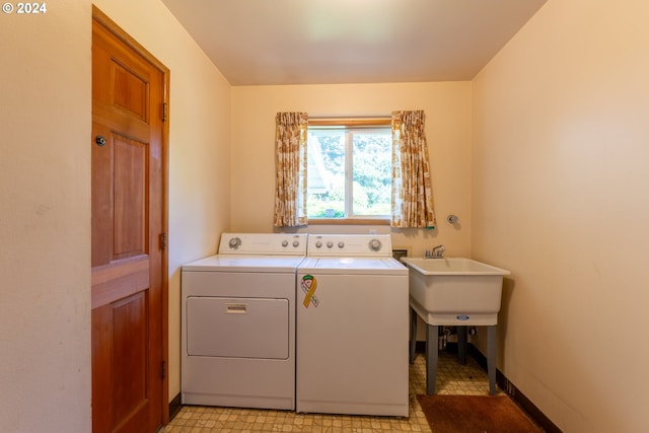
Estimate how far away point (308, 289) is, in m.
1.567
